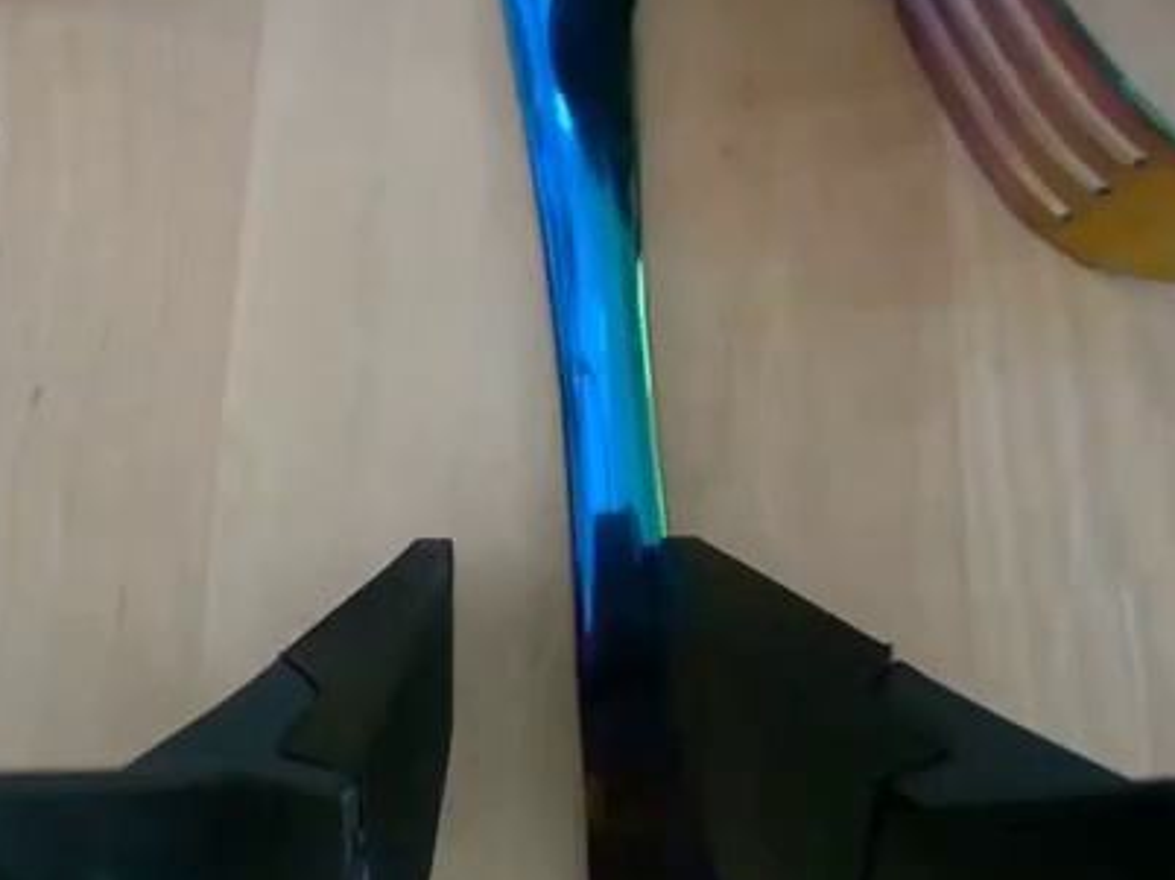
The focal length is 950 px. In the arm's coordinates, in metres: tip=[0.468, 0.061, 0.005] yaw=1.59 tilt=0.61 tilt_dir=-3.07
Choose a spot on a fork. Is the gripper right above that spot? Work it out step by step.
Fork: at (1091, 162)
Spot straight below the gripper: (574, 582)
Gap right in the image ≈ 0.060 m
Gap up in the image ≈ 0.047 m
Image right, in the arm's axes = (cos(yaw), sin(yaw)) = (cos(1.59), sin(1.59)) = (-0.019, 1.000)
Image up, in the arm's axes = (-sin(yaw), cos(yaw)) = (-1.000, -0.019)
Move = gap right * image right + gap up * image up = 0.060 * (-0.019, 1.000) + 0.047 * (-1.000, -0.019) = (-0.048, 0.059) m
Goal = tip + move = (0.468, 0.061) + (-0.048, 0.059) = (0.420, 0.120) m
Distance to move = sqrt((-0.048)^2 + 0.059^2) = 0.076 m
Lined up (within 0.02 m)? 0.076 >= 0.02, so no
